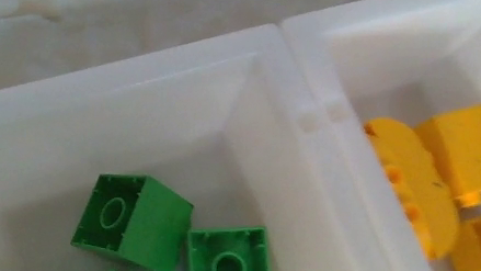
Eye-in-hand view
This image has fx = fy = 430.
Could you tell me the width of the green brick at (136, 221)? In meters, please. About 0.041 meters
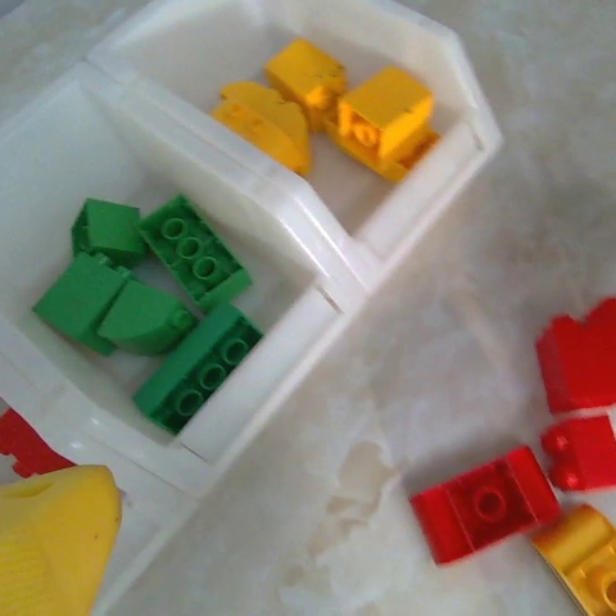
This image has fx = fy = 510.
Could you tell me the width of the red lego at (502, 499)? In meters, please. About 0.030 meters
